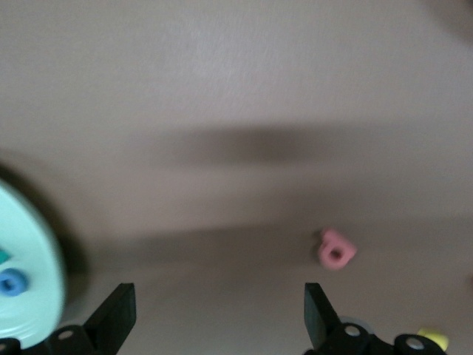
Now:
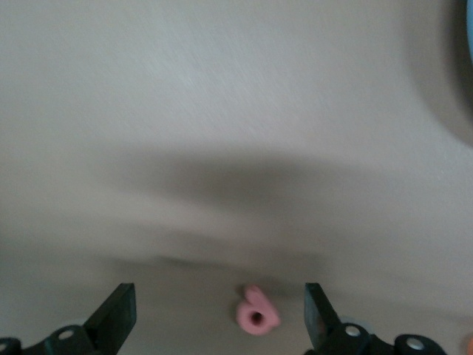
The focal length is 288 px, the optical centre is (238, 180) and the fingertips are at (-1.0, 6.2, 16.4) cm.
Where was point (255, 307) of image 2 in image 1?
[333, 246]
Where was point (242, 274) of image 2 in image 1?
[316, 221]
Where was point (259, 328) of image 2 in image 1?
[340, 262]
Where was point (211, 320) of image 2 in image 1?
[298, 266]
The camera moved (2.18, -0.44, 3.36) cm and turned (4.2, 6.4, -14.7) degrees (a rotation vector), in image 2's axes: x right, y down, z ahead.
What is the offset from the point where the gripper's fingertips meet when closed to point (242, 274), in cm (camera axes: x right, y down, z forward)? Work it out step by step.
In image 1: (316, 221)
Lens distortion: small
Without the rotation = (316, 221) rotated by (-4.2, -6.4, 14.7) degrees = (268, 256)
Shift in x = 268 − 242 = 26 px
Pixels from centre = 268 − 238 = 30 px
Depth = (focal length × move right − pixels from centre × move ahead) ÷ shift = (288 × 2.18 − 30 × 3.36) ÷ 26 = (627.84 − 100.8) ÷ 26 = 527.04 ÷ 26 = 20.3 cm
Right of the camera = (x − centre x) × depth ÷ focal length = (242 − 238) × 20.3 ÷ 288 = 0.3 cm
Down from the camera = (y − centre y) × depth ÷ focal length = (274 − 180) × 20.3 ÷ 288 = 6.6 cm
From the fingertips = (right, down, depth) − fingertips = (0.3, 6.6, 20.3) − (-1.0, 6.2, 16.4) = (1.3, 0.4, 3.9) cm
Between the fingers? no
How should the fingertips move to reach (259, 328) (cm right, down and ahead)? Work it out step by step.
In image 1: (340, 262)
Lens distortion: small
Without the rotation = (340, 262) rotated by (-4.2, -6.4, 14.7) degrees = (281, 302)
Shift in y = 302 − 328 = -26 px
Pixels from centre = 302 − 180 = 122 px
Depth = (focal length × move down − pixels from centre × move ahead) ÷ shift = (288 × (-0.44) − 122 × 3.36) ÷ (-26) = (-126.72 − 409.92) ÷ (-26) = -536.64 ÷ (-26) = 20.6 cm
Right of the camera = (x − centre x) × depth ÷ focal length = (259 − 238) × 20.6 ÷ 288 = 1.5 cm
Down from the camera = (y − centre y) × depth ÷ focal length = (328 − 180) × 20.6 ÷ 288 = 10.6 cm
From the fingertips = (right, down, depth) − fingertips = (1.5, 10.6, 20.6) − (-1.0, 6.2, 16.4) = (2.5, 4.4, 4.2) cm
Between the fingers? no
